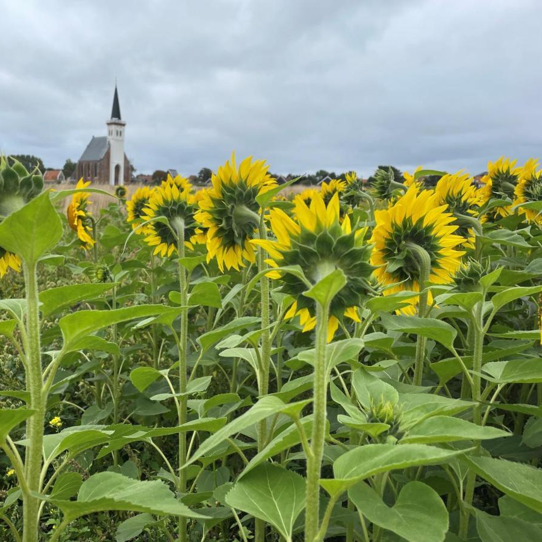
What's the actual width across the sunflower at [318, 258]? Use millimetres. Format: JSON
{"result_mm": 209}
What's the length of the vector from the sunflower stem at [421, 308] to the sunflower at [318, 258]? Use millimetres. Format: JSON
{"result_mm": 310}
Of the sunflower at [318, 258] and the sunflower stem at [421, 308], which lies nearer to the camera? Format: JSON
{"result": "sunflower"}
